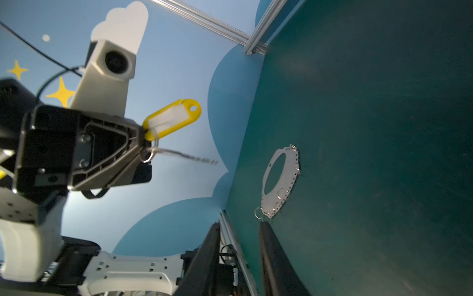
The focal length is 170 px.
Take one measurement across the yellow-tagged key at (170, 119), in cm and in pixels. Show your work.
Physical span ~ 1.9 cm
Edge pixels: (165, 107), (176, 130)
Span in the image = sqrt((176 - 165)**2 + (130 - 107)**2) = 25 px
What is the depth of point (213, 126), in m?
0.737
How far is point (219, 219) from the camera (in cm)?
73.4
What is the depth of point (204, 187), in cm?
73.0
